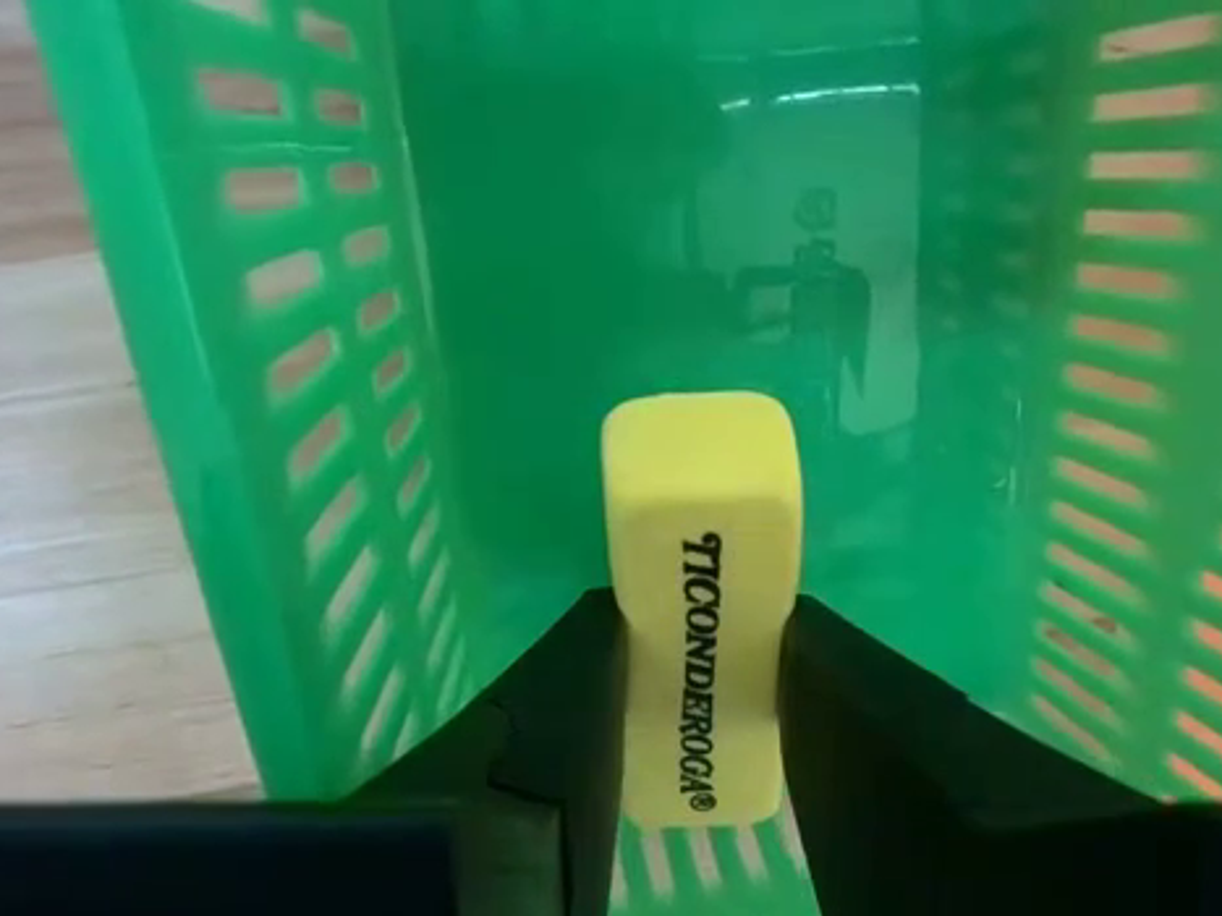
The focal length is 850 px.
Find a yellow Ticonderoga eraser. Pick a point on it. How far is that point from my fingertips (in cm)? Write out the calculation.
Where the fingertips would meet: at (699, 630), depth ~ 11.0 cm
Yellow Ticonderoga eraser: at (697, 448), depth ~ 9.2 cm
Forward = object depth - fingertip depth = 9.2 - 11.0 = -1.8 cm
Right of the fingertips ~ -0.2 cm
Down from the fingertips ~ -2.3 cm
Straight-line distance = sqrt(forward**2 + right**2 + down**2) = sqrt((-1.8)**2 + (-0.2)**2 + (-2.3)**2) = 2.9 cm
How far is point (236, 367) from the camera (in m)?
0.060
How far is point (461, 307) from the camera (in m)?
0.111
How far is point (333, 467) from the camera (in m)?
0.077
